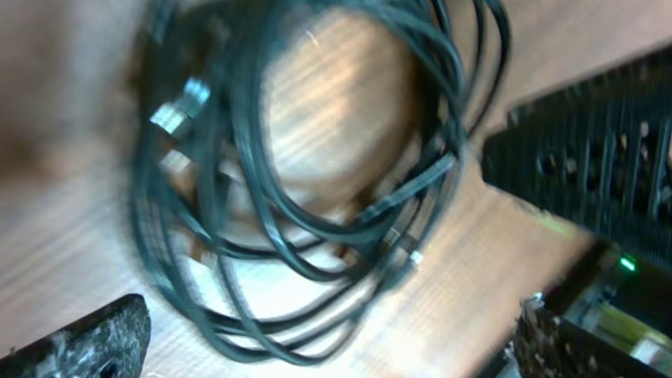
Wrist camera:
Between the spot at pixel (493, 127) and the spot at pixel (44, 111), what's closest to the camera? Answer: That would be the spot at pixel (44, 111).
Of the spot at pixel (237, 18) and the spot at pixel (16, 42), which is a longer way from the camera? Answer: The spot at pixel (237, 18), it's more distant.
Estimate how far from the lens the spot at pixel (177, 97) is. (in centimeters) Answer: The spot at pixel (177, 97) sits about 11.6 cm away.
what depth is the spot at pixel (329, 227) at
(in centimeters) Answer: About 16.0 cm from the camera.
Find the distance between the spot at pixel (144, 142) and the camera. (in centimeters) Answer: The camera is 11.7 cm from the spot at pixel (144, 142).
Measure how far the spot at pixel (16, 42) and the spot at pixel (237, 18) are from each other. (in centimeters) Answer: Just about 5.6 cm.
